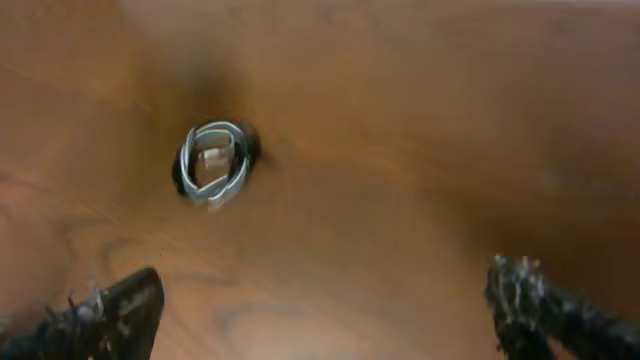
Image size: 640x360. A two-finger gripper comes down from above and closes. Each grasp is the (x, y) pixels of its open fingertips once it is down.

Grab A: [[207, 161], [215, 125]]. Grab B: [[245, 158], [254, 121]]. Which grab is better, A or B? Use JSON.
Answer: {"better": "A", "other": "finger_hits_object"}

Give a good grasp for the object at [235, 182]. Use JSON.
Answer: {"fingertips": [[168, 162], [204, 166]]}

